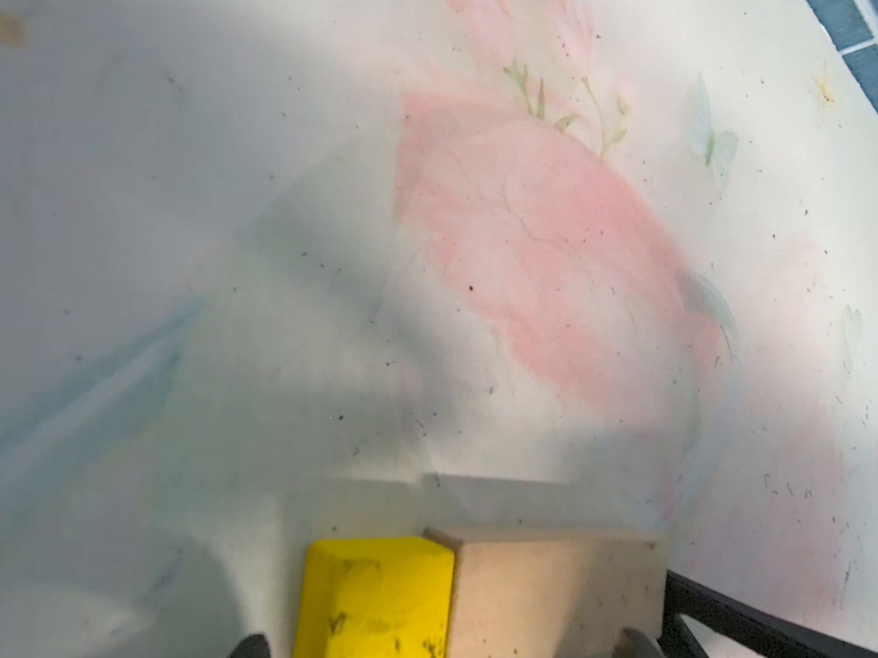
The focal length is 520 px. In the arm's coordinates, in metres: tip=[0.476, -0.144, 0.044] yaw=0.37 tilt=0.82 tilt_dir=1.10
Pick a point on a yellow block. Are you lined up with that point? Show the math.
Yellow block: pixel (373, 609)
Going straight down, the gripper lands at: (395, 609)
Offset right in the picture ≈ -0.005 m
Offset up in the picture ≈ 0.001 m
Picture right, in the arm's axes = (cos(yaw), sin(yaw)) = (cos(0.37), sin(0.37)) = (0.932, 0.362)
Picture up, in the arm's axes = (-sin(yaw), cos(yaw)) = (-0.362, 0.932)
Move = offset right × picture right + offset up × picture up = -0.005 × (0.932, 0.362) + 0.001 × (-0.362, 0.932) = (-0.005, -0.001) m
New position = tip + move = (0.476, -0.144) + (-0.005, -0.001) = (0.471, -0.145) m
Distance to move = √((-0.005)² + (-0.001)²) = 0.005 m
Lined up (within 0.02 m)? 0.005 < 0.02, so yes
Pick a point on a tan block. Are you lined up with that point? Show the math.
Tan block: pixel (549, 587)
Going straight down, the gripper lands at: (395, 609)
Offset right in the picture ≈ 0.046 m
Offset up in the picture ≈ -0.007 m (measured in the arm's xy plane; from this camera angle, the point appears above the landing spot)
Picture right, in the arm's axes = (cos(yaw), sin(yaw)) = (cos(0.37), sin(0.37)) = (0.932, 0.362)
Picture up, in the arm's axes = (-sin(yaw), cos(yaw)) = (-0.362, 0.932)
Move = offset right × picture right + offset up × picture up = 0.046 × (0.932, 0.362) + (-0.007) × (-0.362, 0.932) = (0.045, 0.010) m
New position = tip + move = (0.476, -0.144) + (0.045, 0.010) = (0.521, -0.134) m
Distance to move = √(0.045² + 0.010²) = 0.046 m
Lined up (within 0.02 m)? 0.046 ≥ 0.02, so no
